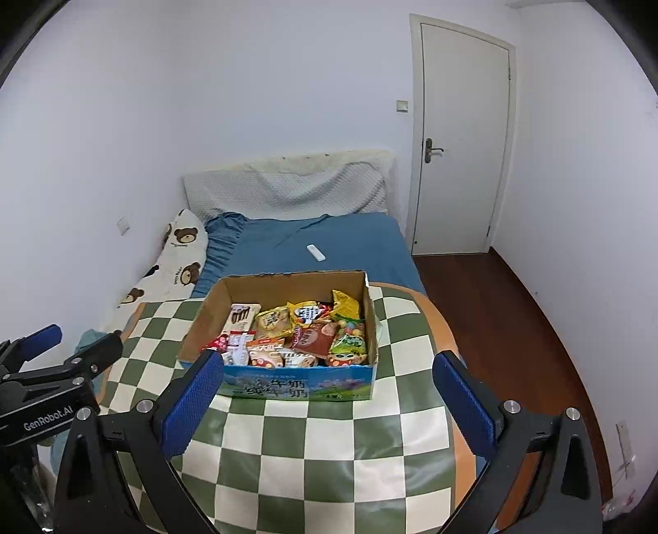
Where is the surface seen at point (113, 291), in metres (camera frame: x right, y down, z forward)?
(-1.050, 0.069, 0.926)

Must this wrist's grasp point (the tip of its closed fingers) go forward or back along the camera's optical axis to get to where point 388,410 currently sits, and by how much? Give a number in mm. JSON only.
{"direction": "forward", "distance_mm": 245}

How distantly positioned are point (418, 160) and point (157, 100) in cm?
186.0

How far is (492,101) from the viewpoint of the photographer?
1.23 meters

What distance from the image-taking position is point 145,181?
115.8 cm

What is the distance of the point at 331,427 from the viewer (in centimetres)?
36.8

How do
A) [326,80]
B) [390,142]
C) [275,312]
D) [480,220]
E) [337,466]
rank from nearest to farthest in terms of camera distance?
1. [337,466]
2. [275,312]
3. [326,80]
4. [390,142]
5. [480,220]

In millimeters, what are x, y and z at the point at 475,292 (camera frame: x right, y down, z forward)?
(1136, 113, 1697)

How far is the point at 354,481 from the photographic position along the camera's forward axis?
29.7cm

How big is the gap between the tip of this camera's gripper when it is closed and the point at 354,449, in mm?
316

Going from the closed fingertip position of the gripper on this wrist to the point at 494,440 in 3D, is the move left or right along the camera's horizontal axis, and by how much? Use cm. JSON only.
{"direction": "right", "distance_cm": 5.1}

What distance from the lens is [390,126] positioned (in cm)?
144.2

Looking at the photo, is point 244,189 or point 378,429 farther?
point 244,189

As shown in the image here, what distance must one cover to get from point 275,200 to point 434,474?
5.586 feet

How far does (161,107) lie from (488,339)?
2.64 meters

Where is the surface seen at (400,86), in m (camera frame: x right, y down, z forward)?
(0.485, -1.245, 1.258)

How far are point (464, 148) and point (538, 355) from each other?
1.55m

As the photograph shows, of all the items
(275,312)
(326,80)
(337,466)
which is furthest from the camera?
(326,80)

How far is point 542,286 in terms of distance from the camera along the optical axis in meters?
1.38

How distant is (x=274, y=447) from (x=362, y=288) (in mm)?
371

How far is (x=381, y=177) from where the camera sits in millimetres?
1580

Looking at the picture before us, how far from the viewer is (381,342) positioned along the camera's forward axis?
19.13 inches

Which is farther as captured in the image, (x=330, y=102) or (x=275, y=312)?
(x=330, y=102)

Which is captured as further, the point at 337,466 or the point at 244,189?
the point at 244,189

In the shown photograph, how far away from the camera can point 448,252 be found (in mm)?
2087

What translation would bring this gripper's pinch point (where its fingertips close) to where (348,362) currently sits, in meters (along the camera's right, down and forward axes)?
(0.035, 0.103, 0.273)

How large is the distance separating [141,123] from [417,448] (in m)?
1.84
